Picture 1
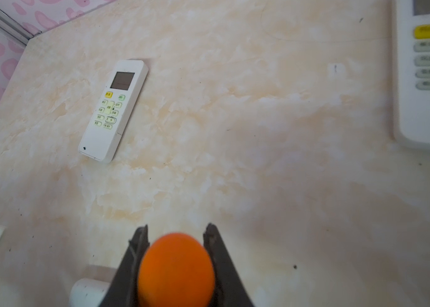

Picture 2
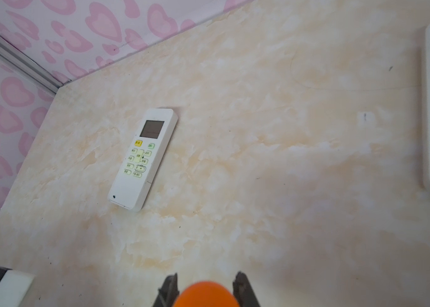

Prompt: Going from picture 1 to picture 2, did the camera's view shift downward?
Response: no

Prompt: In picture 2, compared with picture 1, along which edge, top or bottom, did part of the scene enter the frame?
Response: top

